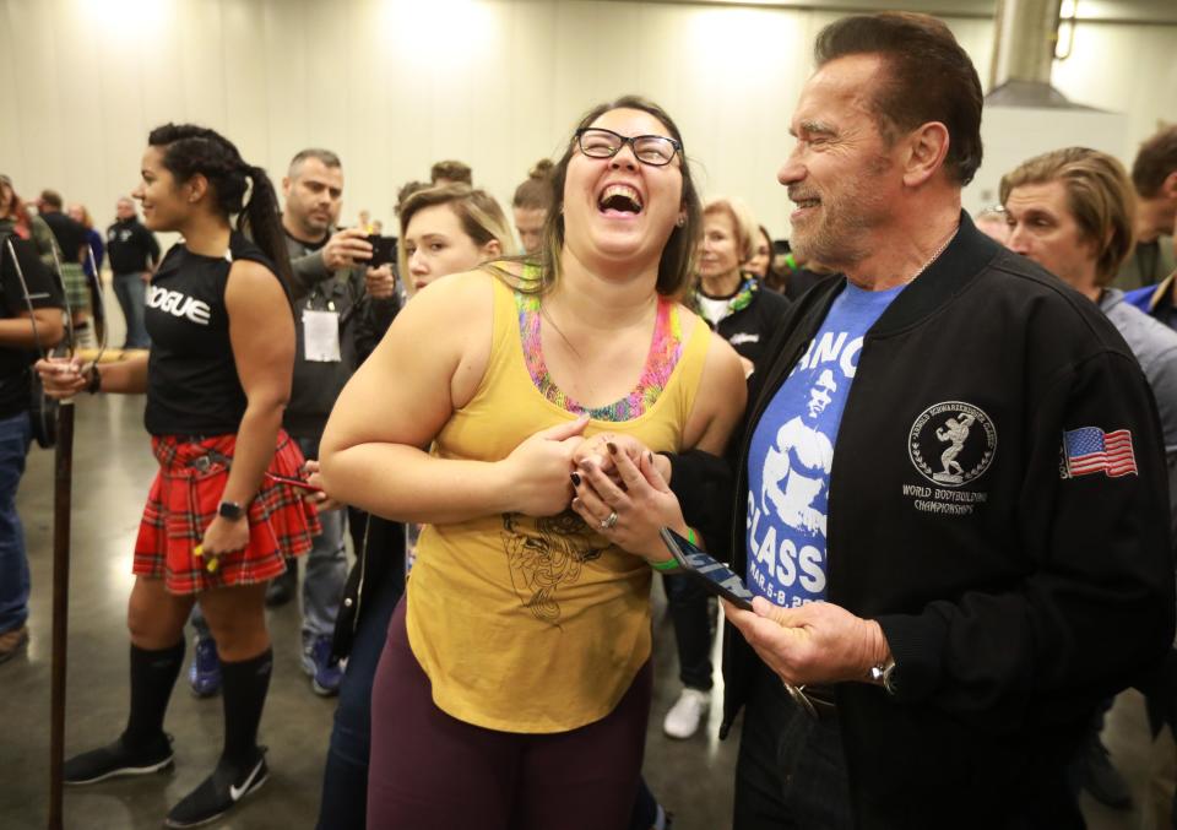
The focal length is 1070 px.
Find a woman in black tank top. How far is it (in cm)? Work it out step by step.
Pixel: (204, 457)
Edge pixels: (194, 825), (213, 134)
Apparent span = sqrt((213 - 194)^2 + (825 - 134)^2) = 691 px
Real span ≈ 149.9 cm
Distance from the camera = focal length * real span / apparent span = 1070 * 149.9 / 691 = 232.1 cm
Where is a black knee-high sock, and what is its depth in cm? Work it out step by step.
Pixel: (244, 705)
Edge pixels: (236, 764), (251, 657)
Apparent span = sqrt((251 - 236)^2 + (764 - 657)^2) = 108 px
Real span ≈ 24.3 cm
Distance from the camera = focal length * real span / apparent span = 1070 * 24.3 / 108 = 240.8 cm
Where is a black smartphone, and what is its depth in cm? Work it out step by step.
Pixel: (708, 570)
Edge pixels: (661, 533), (750, 605)
Apparent span = sqrt((750 - 661)^2 + (605 - 533)^2) = 114 px
Real span ≈ 15.0 cm
Distance from the camera = focal length * real span / apparent span = 1070 * 15.0 / 114 = 140.8 cm
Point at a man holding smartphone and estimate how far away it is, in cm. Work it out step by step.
Pixel: (318, 380)
Edge pixels: (314, 689), (336, 156)
Apparent span = sqrt((336 - 314)^2 + (689 - 156)^2) = 533 px
Real span ≈ 149.7 cm
Distance from the camera = focal length * real span / apparent span = 1070 * 149.7 / 533 = 300.5 cm
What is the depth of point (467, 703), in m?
1.60
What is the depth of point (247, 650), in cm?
238.2
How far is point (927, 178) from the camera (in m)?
1.49
